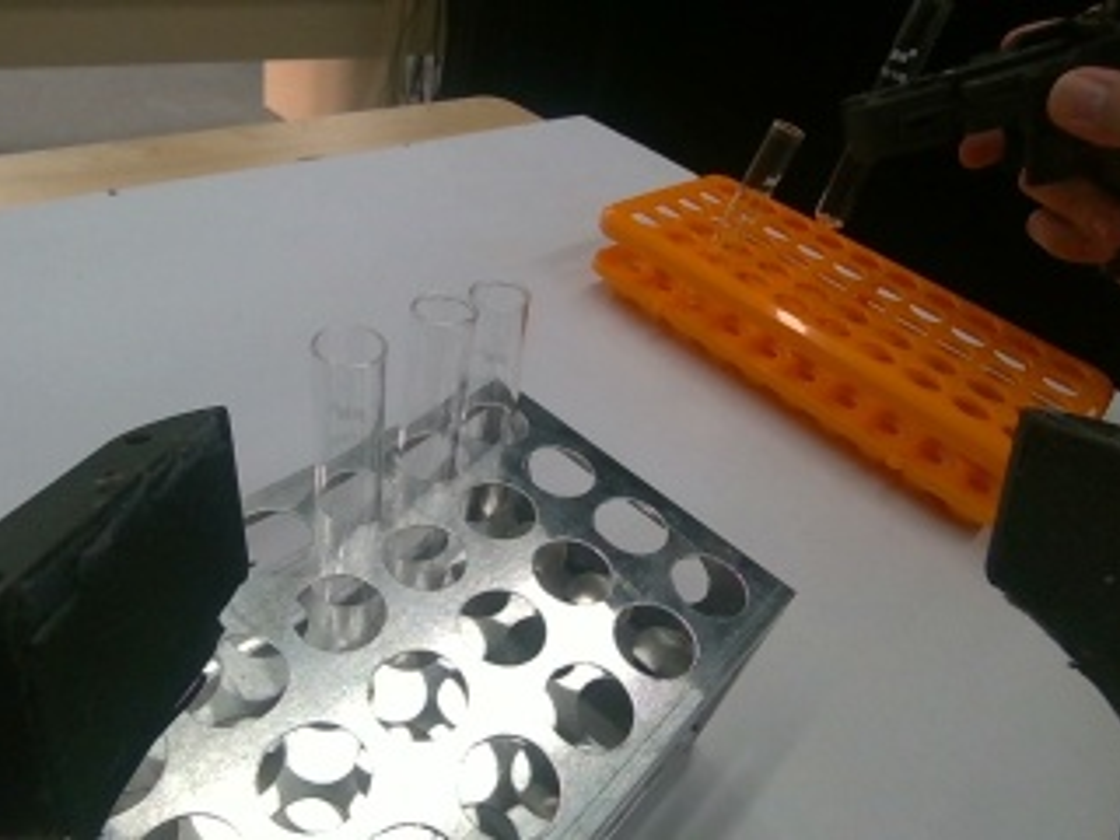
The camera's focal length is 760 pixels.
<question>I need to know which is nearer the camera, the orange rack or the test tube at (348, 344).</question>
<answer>The test tube</answer>
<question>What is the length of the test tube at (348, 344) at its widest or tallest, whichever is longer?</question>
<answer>0.05 meters</answer>
